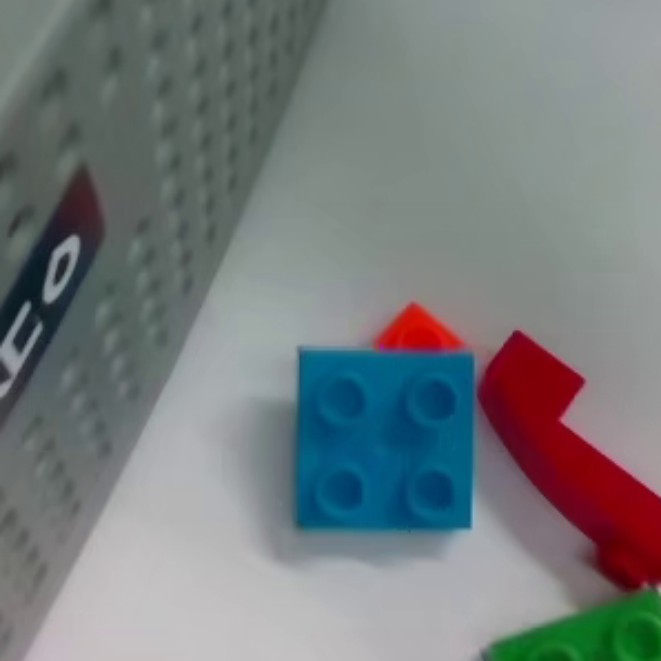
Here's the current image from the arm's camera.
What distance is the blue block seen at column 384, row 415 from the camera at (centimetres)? Around 23.3 cm
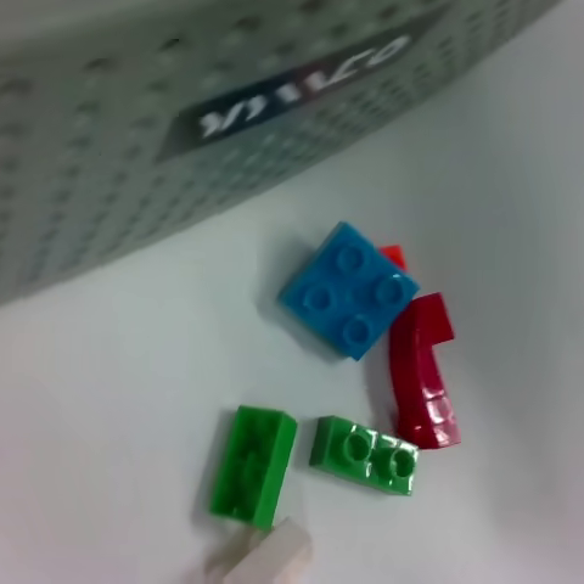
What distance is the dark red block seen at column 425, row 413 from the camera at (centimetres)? Around 22.6 cm
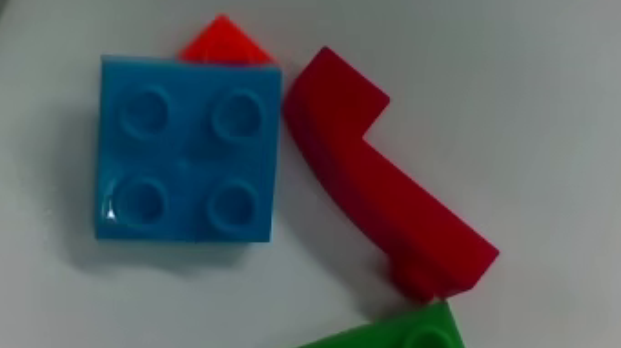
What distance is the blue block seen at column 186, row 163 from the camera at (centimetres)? Around 18.8 cm
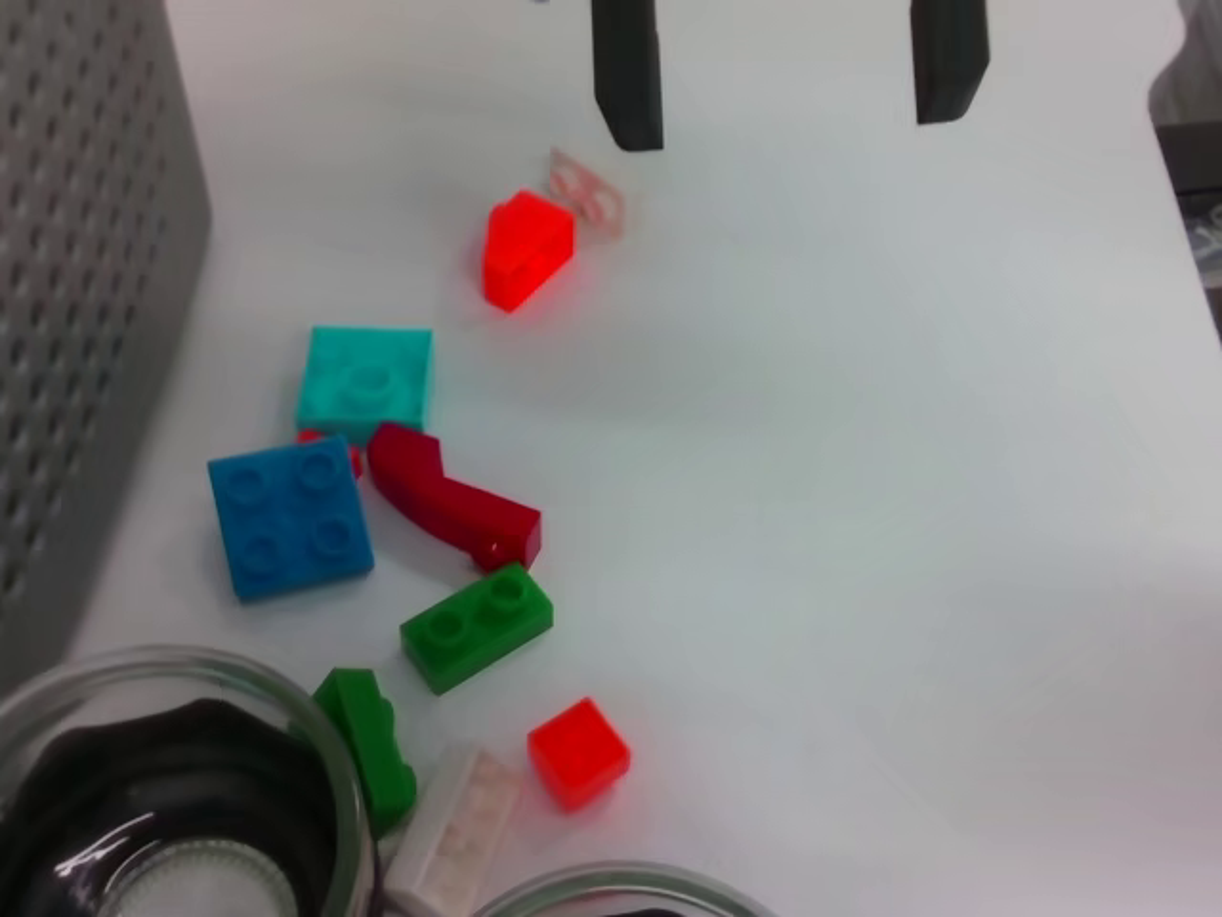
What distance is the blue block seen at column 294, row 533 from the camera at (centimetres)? Around 25.9 cm
